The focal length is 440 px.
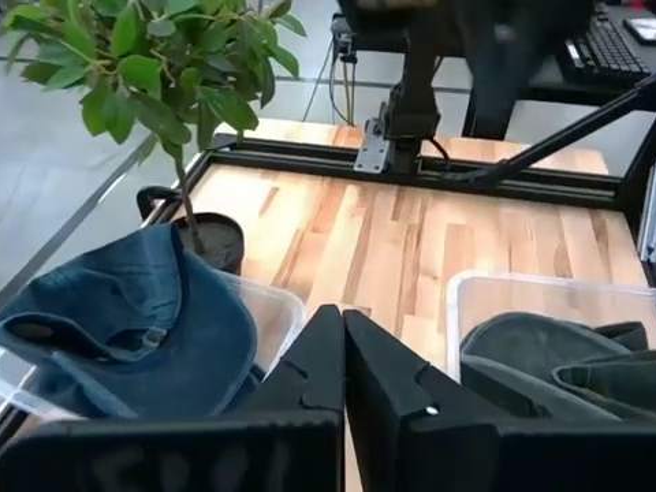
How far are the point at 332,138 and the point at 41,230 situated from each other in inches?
68.27

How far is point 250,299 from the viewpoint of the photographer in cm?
61.2

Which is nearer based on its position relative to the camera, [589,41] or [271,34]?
[271,34]

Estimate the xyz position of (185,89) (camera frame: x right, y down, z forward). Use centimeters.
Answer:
(-11.5, -12.6, 35.1)

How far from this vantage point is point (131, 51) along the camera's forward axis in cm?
32.8

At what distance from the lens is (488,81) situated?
8.30 inches

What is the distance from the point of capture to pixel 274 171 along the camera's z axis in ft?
2.713

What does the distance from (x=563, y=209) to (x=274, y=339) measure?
52.0cm

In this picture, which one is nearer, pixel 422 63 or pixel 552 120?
pixel 422 63

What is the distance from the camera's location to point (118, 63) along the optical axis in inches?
12.85

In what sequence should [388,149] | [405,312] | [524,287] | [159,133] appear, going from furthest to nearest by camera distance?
1. [388,149]
2. [405,312]
3. [524,287]
4. [159,133]

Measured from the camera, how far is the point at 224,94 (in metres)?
0.378

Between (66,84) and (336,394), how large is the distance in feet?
1.136

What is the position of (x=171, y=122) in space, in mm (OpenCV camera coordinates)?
(-122, -96, 339)

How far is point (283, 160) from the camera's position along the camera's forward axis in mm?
832

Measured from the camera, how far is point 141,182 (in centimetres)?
221.7

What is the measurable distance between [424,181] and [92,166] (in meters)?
2.151

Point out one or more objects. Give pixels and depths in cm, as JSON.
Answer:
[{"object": "plant", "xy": [151, 69], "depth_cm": 31.1}]
